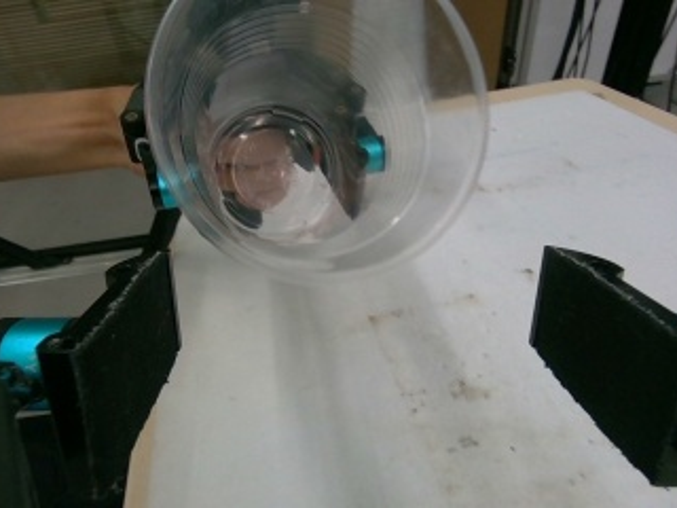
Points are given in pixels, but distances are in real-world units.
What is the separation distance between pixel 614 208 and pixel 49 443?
16.77 inches

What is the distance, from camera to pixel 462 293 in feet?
1.055

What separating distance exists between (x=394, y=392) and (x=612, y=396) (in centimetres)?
18.7

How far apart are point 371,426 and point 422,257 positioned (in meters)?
0.149

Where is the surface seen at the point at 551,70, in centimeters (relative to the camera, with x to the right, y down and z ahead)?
(85.9, -74.4, 192.3)

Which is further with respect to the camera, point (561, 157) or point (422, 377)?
point (561, 157)

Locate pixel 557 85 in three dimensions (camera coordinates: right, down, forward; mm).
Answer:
(293, -227, 638)

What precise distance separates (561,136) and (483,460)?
38.7 centimetres

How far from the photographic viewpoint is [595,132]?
500 millimetres

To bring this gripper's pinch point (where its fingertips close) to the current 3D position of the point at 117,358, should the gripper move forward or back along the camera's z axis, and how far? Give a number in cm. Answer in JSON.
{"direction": "back", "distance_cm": 4.2}

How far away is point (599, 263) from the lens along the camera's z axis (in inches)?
3.62

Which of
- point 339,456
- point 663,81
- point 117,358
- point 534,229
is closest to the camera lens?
point 117,358

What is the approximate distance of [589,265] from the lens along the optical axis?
0.091 meters

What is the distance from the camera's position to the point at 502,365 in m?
0.272

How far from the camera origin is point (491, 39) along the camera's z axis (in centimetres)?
185.7

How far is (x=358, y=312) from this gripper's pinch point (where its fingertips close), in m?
0.204

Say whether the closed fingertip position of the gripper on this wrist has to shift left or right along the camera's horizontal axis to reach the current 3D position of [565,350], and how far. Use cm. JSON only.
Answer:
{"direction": "right", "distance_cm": 4.5}

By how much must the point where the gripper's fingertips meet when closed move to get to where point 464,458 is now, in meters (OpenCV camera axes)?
(0.060, 0.094, 0.116)

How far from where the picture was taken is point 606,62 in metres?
1.354

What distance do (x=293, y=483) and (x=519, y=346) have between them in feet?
0.504

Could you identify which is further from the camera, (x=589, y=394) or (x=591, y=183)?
(x=591, y=183)

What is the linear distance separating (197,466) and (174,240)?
0.222 meters

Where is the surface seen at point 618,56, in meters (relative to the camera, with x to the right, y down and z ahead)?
(0.771, -0.547, 1.320)

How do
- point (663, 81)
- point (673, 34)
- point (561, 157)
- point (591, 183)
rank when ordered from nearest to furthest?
point (591, 183) → point (561, 157) → point (673, 34) → point (663, 81)

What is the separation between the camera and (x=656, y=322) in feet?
0.240

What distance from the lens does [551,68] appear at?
1.920 meters

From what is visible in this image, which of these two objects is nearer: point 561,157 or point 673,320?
point 673,320
